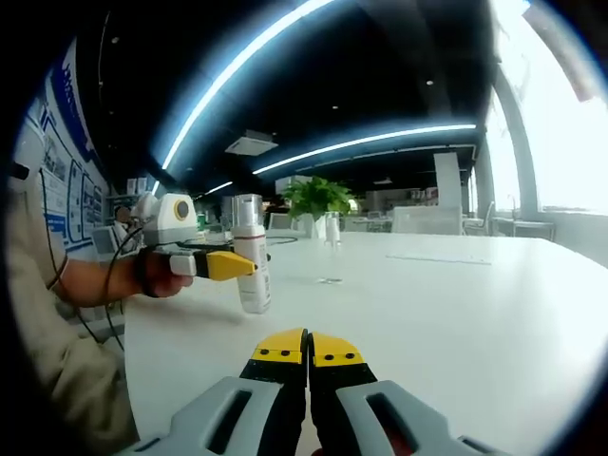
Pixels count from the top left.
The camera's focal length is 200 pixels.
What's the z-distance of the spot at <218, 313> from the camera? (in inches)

8.8

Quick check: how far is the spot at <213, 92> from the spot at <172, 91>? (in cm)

72.3

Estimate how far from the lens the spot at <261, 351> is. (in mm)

76

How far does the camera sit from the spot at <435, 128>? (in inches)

113.5

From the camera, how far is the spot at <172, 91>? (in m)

1.763

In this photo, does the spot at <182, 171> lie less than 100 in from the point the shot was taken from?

no

